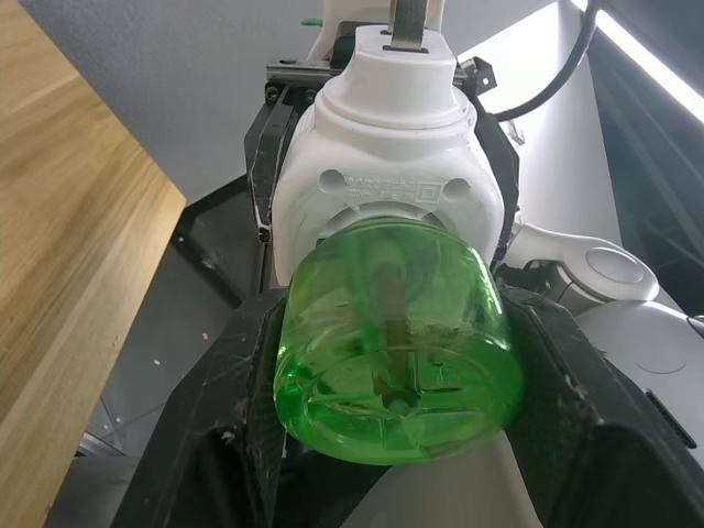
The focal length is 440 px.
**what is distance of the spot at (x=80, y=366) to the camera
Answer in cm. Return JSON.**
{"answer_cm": 30.8}

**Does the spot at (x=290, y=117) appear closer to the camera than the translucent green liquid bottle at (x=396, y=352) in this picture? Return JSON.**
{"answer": false}

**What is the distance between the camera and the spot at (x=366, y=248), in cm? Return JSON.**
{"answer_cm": 8.0}

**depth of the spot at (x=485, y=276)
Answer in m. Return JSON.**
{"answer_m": 0.081}

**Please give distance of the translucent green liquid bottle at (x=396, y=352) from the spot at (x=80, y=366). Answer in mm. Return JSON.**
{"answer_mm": 320}

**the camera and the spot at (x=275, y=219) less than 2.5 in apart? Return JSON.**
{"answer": false}

